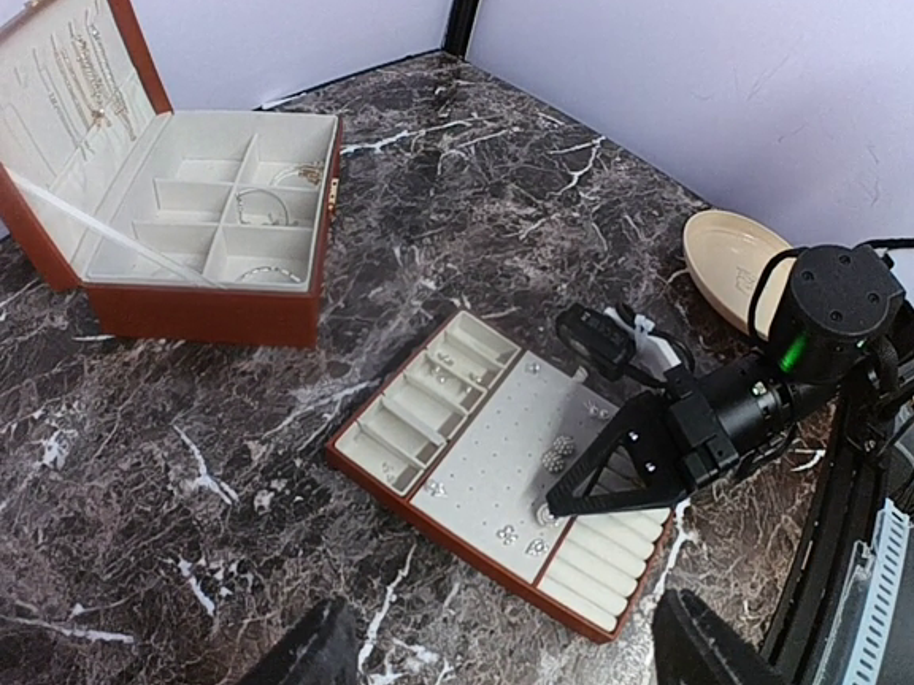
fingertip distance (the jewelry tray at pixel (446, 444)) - 25.6 centimeters
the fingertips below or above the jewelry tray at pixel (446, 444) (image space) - below
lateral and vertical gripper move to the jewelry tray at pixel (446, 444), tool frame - left by 3.4 centimeters, down by 11.7 centimeters
